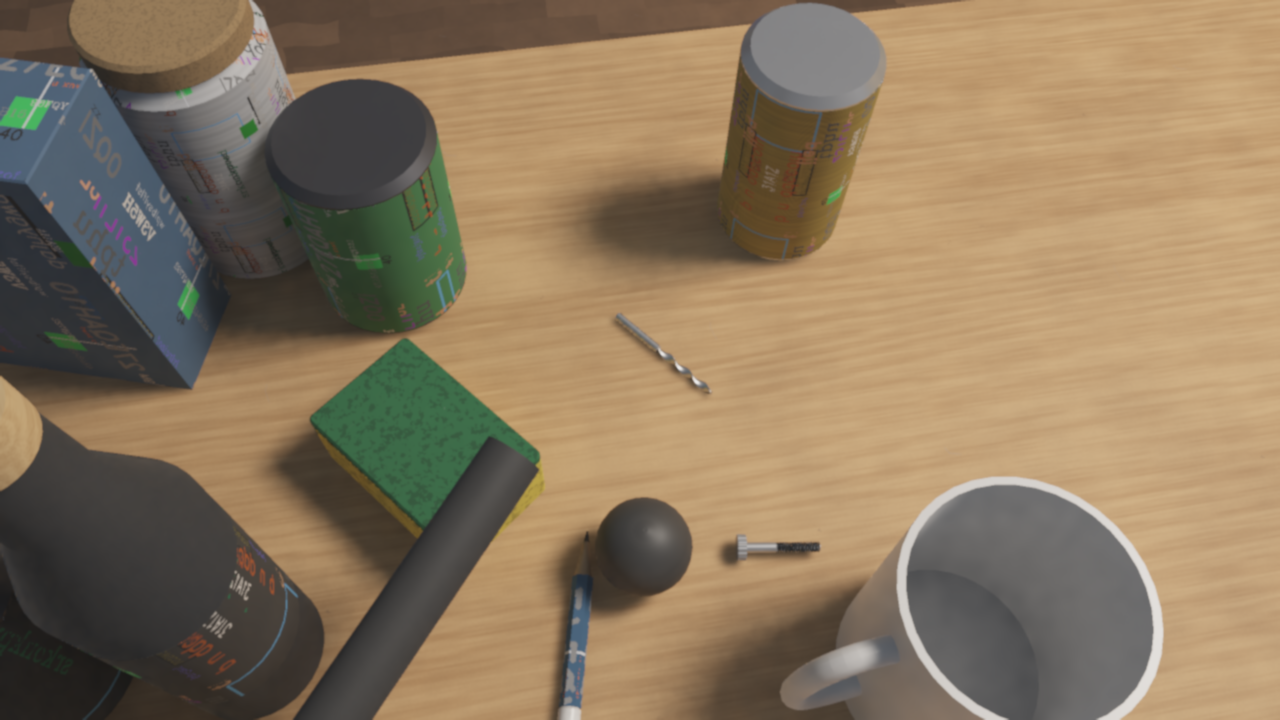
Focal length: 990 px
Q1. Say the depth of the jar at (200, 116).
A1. About 16.3 inches from the camera.

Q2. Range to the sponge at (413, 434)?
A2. I'd say 17.1 inches.

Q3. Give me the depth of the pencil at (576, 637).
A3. About 16.8 inches from the camera.

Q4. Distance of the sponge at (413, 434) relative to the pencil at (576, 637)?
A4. Roughly 4.5 inches.

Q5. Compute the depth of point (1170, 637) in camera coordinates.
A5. Point (1170, 637) sits about 17.4 inches away.

